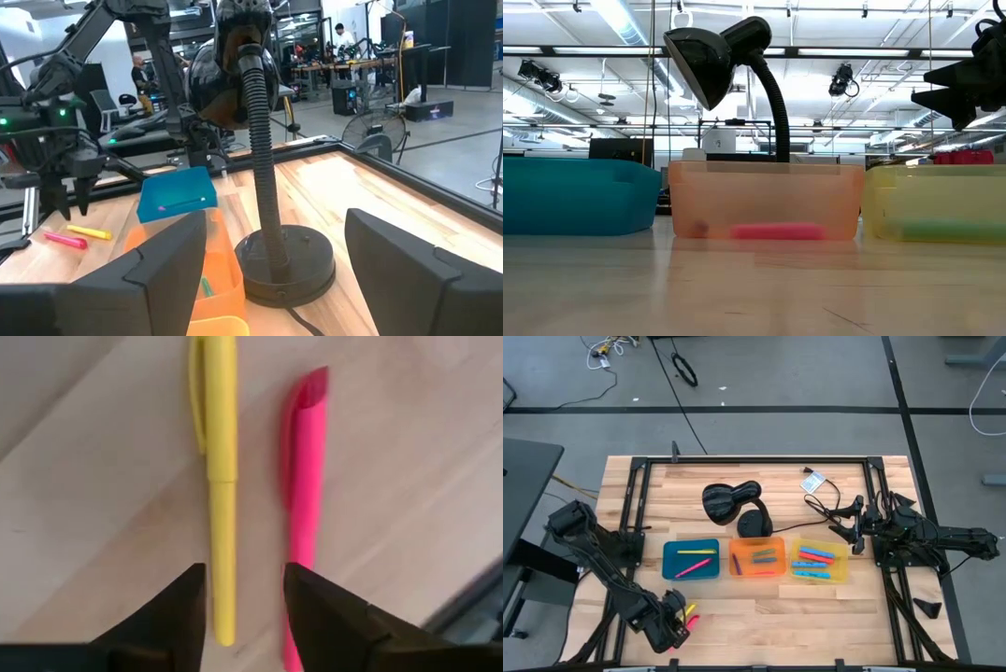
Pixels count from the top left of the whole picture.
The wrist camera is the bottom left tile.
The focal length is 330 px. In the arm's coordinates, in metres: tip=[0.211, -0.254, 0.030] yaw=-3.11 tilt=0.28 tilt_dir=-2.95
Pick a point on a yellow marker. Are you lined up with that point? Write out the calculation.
Yellow marker: at (218, 489)
Spot straight below the gripper: (226, 551)
Gap right in the image ≈ -0.003 m
Gap up in the image ≈ 0.026 m
Image right, in the arm's axes = (cos(yaw), sin(yaw)) = (cos(-3.11), sin(-3.11)) = (-1.000, -0.032)
Image up, in the arm's axes = (-sin(yaw), cos(yaw)) = (0.032, -1.000)
Move = gap right × image right + gap up × image up = -0.003 × (-1.000, -0.032) + 0.026 × (0.032, -1.000) = (0.004, -0.026) m
New position = tip + move = (0.211, -0.254) + (0.004, -0.026) = (0.215, -0.280) m
Distance to move = √(0.004² + (-0.026)²) = 0.026 m
Lined up (within 0.02 m)? 0.026 ≥ 0.02, so no
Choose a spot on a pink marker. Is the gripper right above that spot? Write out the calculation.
Pink marker: at (306, 510)
Spot straight below the gripper: (226, 551)
Gap right in the image ≈ 0.033 m
Gap up in the image ≈ 0.016 m
Image right, in the arm's axes = (cos(yaw), sin(yaw)) = (cos(-3.11), sin(-3.11)) = (-1.000, -0.032)
Image up, in the arm's axes = (-sin(yaw), cos(yaw)) = (0.032, -1.000)
Move = gap right × image right + gap up × image up = 0.033 × (-1.000, -0.032) + 0.016 × (0.032, -1.000) = (-0.032, -0.017) m
New position = tip + move = (0.211, -0.254) + (-0.032, -0.017) = (0.179, -0.271) m
Distance to move = √((-0.032)² + (-0.017)²) = 0.036 m
Lined up (within 0.02 m)? 0.036 ≥ 0.02, so no
